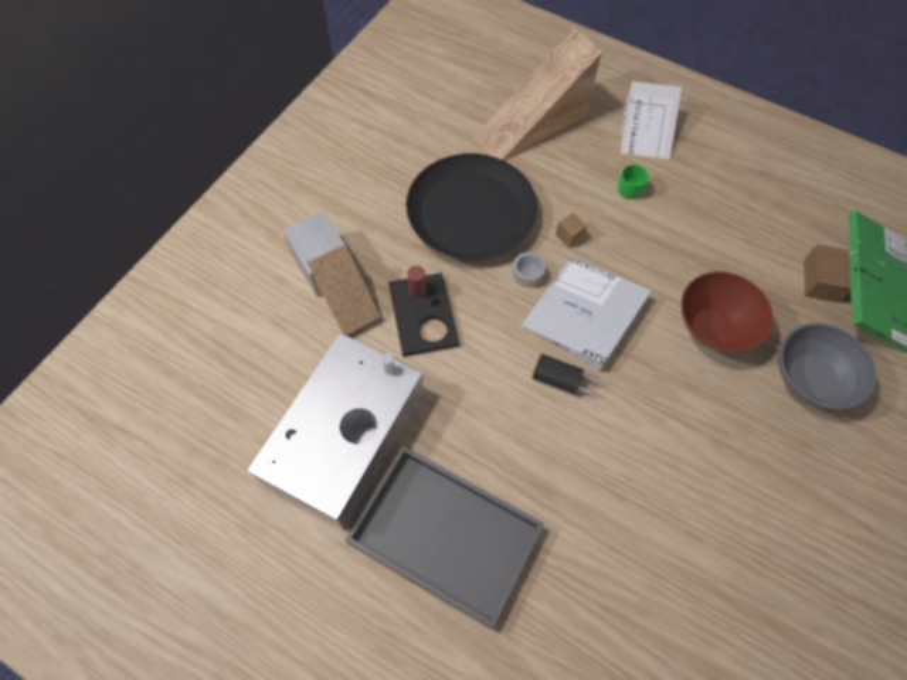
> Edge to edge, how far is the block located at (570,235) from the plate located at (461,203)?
Approximately 0.024 metres
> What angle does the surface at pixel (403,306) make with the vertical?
Approximately 90 degrees
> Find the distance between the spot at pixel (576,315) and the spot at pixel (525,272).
Approximately 0.073 metres
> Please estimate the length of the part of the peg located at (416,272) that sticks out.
Approximately 0.033 metres
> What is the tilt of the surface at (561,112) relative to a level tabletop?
Approximately 90 degrees
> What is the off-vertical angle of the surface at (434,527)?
Approximately 90 degrees
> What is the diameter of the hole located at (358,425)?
Approximately 0.034 metres
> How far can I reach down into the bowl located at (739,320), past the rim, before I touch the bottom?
Approximately 0.036 metres
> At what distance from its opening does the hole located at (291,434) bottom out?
Approximately 0.011 metres
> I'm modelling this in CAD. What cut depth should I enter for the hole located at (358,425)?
Approximately 0.042 metres
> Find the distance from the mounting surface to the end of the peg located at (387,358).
Approximately 0.024 metres
